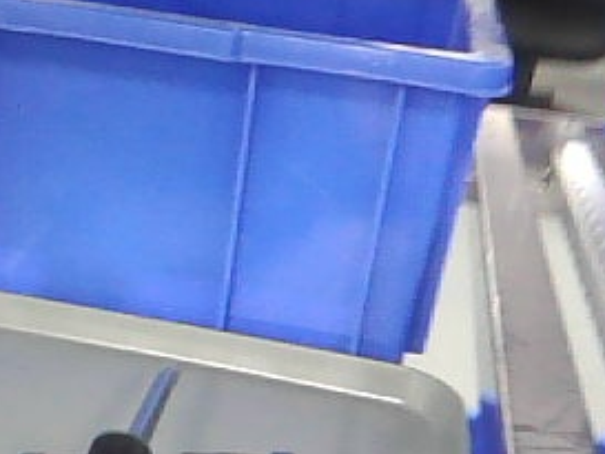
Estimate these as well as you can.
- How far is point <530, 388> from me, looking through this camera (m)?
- I'd say 0.524 meters.
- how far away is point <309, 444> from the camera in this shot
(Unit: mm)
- 476 millimeters, roughly.
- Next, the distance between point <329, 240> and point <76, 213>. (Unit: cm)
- Approximately 12.6 centimeters.
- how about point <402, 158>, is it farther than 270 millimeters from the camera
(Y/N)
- Y
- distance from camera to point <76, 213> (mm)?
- 537 millimeters or so.
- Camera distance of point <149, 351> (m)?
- Roughly 0.535 meters from the viewpoint.
